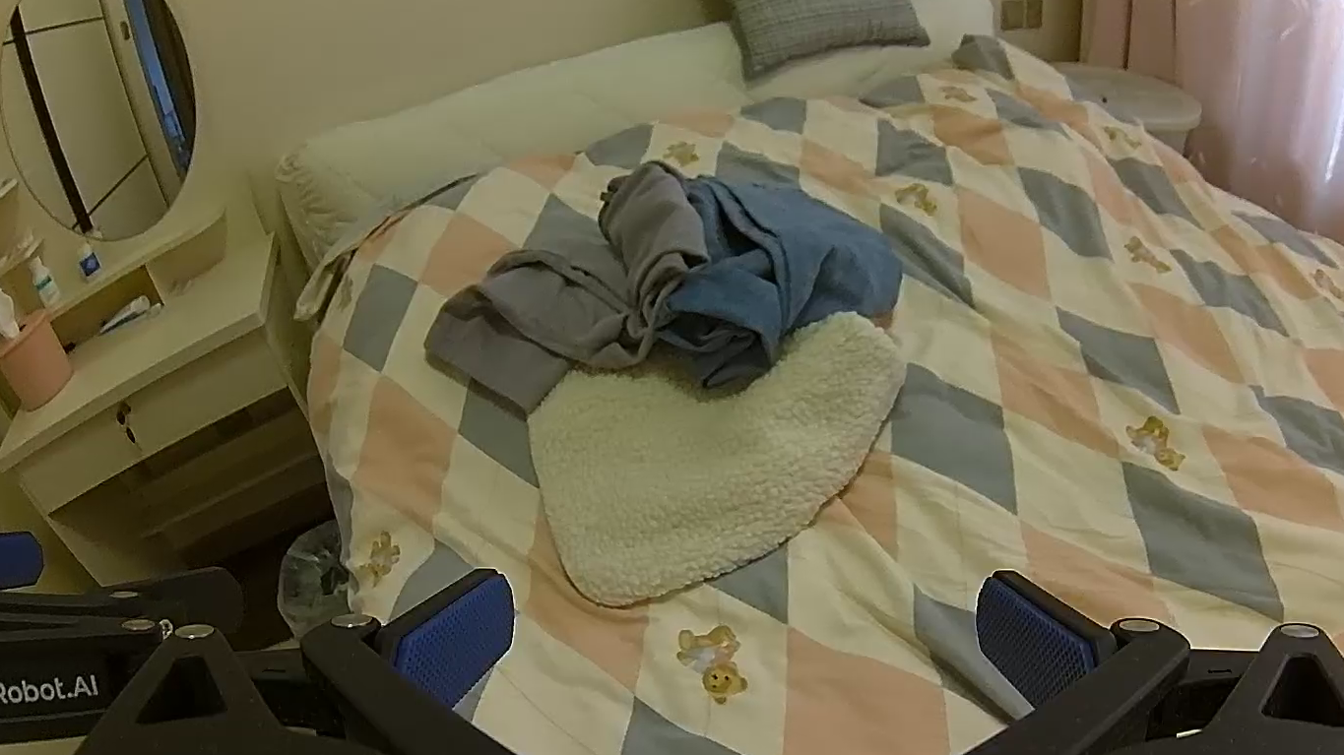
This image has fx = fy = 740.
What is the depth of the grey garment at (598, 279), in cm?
77.5
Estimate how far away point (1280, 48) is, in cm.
126.5
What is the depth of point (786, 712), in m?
0.530
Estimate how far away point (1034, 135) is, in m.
1.081
